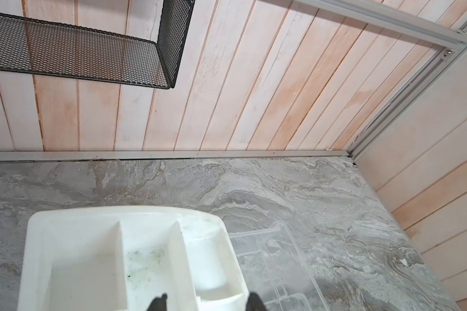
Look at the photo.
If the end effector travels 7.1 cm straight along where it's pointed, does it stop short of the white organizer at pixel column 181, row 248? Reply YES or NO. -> YES.
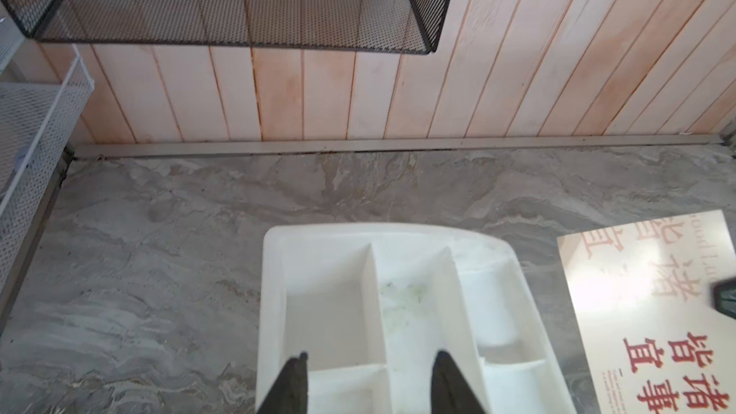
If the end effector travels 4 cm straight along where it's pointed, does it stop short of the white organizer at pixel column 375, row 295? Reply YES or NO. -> YES.
